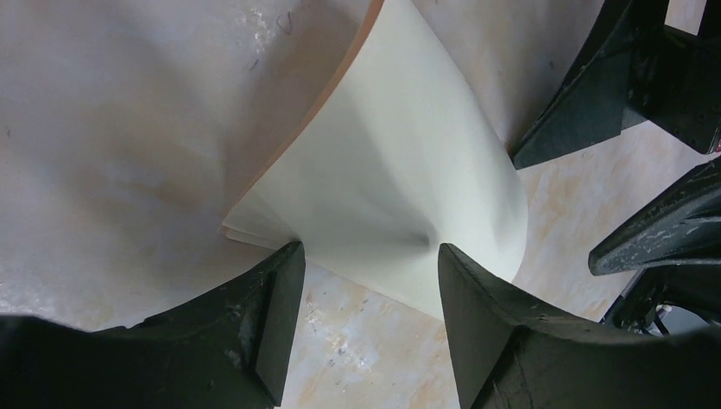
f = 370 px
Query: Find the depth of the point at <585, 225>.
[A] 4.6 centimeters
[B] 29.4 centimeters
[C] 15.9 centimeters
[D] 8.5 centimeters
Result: [B] 29.4 centimeters
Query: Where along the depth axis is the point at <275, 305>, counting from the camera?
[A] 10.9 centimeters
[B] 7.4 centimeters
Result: [A] 10.9 centimeters
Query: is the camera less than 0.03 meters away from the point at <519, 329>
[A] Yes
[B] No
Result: [B] No
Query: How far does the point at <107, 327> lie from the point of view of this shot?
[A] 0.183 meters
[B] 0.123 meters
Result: [B] 0.123 meters
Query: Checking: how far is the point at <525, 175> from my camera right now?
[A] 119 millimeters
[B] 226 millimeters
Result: [B] 226 millimeters
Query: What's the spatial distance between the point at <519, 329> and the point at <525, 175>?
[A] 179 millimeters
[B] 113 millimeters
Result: [A] 179 millimeters
